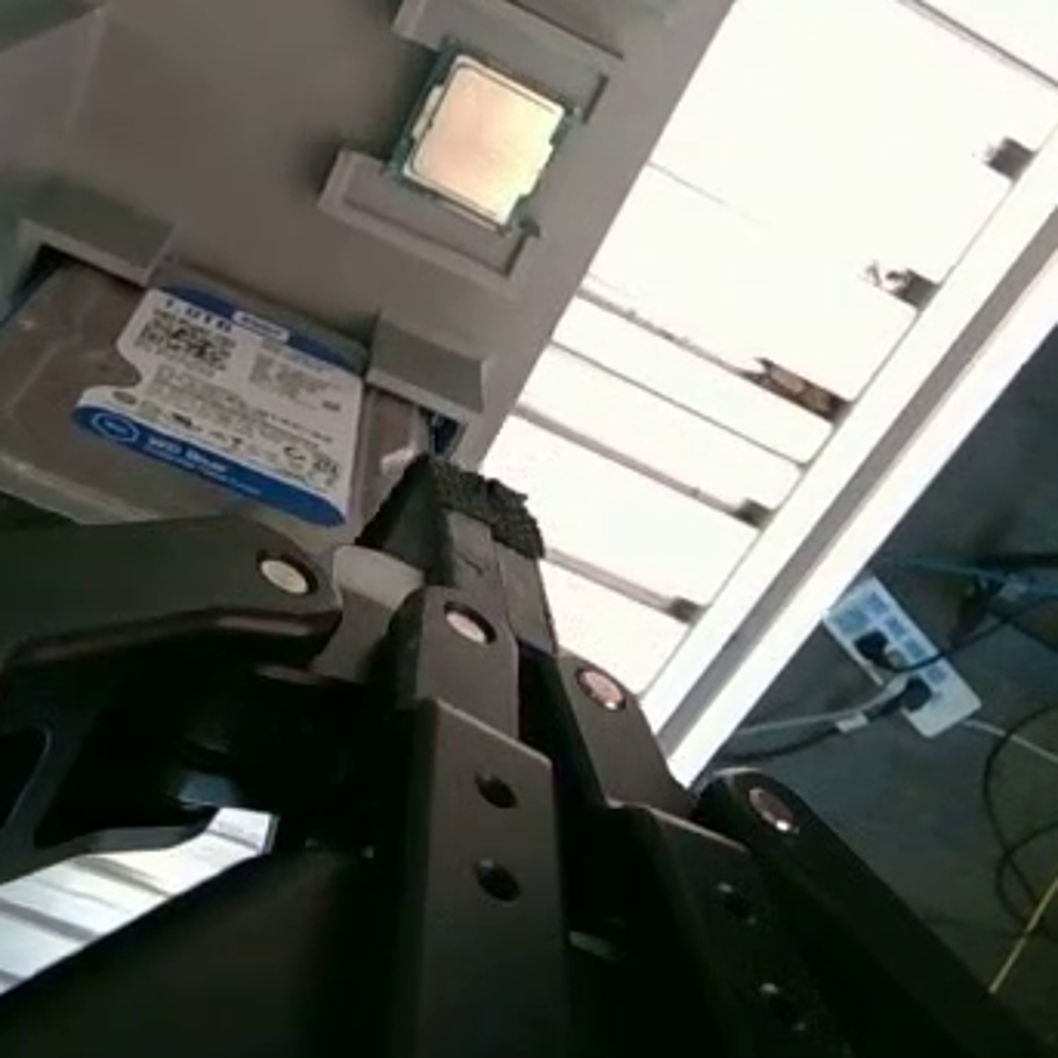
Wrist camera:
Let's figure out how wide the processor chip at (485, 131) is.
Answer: about 34 mm
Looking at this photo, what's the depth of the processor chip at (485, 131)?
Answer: about 306 mm
